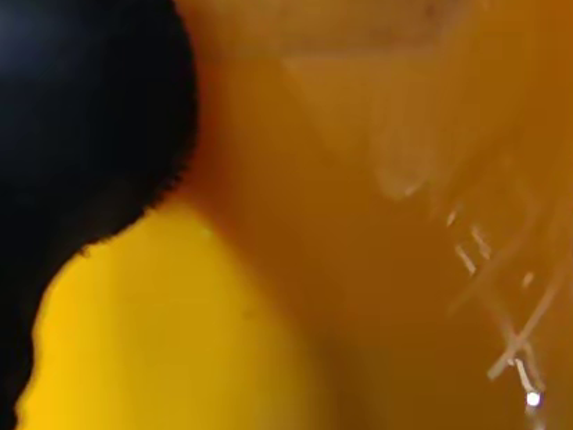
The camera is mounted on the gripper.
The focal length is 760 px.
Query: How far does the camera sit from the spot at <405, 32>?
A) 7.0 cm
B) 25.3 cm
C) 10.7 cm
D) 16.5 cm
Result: A)
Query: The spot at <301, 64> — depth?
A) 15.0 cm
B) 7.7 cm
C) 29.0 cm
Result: B)
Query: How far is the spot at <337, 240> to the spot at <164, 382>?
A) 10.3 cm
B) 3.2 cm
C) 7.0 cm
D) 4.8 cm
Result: B)
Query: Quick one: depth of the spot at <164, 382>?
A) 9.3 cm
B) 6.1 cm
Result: A)
